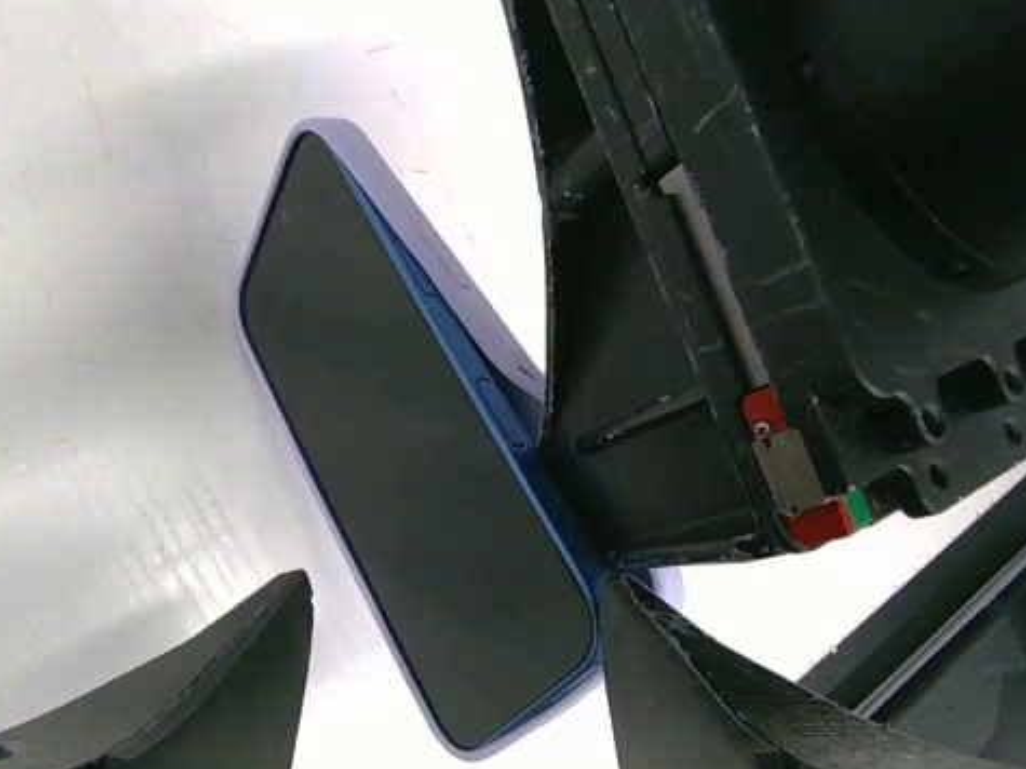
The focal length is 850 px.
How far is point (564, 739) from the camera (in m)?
0.274
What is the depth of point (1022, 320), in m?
0.102
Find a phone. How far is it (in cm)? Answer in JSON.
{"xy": [480, 569], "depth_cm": 17.8}
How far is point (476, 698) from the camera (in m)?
0.188
